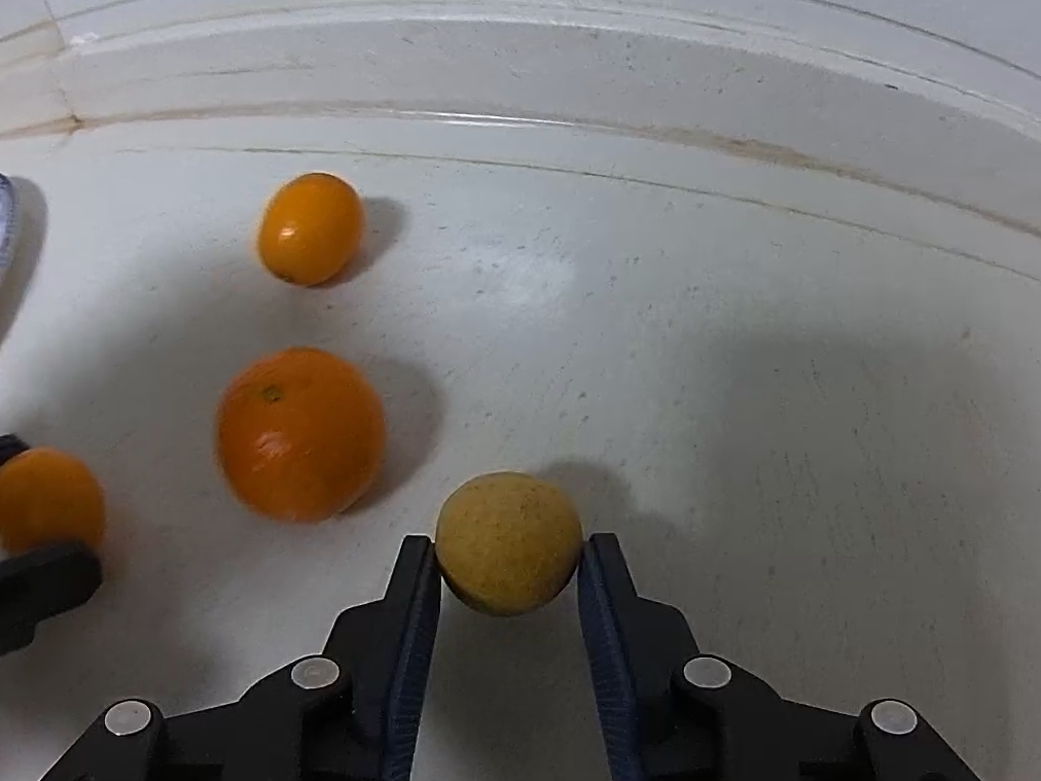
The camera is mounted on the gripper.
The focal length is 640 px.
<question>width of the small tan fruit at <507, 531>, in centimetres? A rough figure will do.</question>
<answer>Best guess: 3 centimetres.</answer>
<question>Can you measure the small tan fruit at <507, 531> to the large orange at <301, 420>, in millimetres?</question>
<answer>I'd say 48 millimetres.</answer>
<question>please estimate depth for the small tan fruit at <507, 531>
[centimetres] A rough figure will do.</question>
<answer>That's 11 centimetres.</answer>
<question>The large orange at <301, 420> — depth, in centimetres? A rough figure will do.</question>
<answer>12 centimetres from the camera.</answer>
